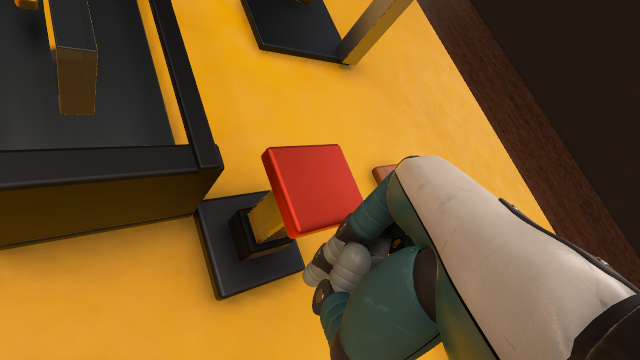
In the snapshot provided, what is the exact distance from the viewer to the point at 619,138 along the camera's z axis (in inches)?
144.95

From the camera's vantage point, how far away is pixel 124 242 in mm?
225

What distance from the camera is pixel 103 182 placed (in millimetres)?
159

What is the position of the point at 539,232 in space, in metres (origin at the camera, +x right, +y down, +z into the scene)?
(0.057, 0.014, 0.083)

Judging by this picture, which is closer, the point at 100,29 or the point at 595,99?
the point at 100,29

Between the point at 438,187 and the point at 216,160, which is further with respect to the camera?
the point at 216,160

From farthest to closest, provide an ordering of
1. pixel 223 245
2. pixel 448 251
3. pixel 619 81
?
pixel 619 81, pixel 223 245, pixel 448 251

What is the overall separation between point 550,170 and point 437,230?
13.052 feet

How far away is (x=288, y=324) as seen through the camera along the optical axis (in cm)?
26.4

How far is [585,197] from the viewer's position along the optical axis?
140.07 inches

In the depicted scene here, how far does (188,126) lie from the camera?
19.2cm

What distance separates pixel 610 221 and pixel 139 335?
4.928m

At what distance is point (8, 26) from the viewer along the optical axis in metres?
0.237

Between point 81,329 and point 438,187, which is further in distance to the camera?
point 81,329

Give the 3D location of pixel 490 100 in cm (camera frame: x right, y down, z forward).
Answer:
(173.5, -80.9, 323.8)

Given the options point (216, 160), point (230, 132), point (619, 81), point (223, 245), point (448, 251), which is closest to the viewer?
point (448, 251)

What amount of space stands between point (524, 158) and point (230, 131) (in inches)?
133.60

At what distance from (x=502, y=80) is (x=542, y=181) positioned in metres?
1.448

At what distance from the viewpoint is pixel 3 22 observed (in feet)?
0.777

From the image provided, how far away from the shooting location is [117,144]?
0.797 ft

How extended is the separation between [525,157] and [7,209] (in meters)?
3.606

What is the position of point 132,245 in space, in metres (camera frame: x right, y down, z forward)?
(-0.134, 0.047, 0.227)

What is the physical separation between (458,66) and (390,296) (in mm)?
3548
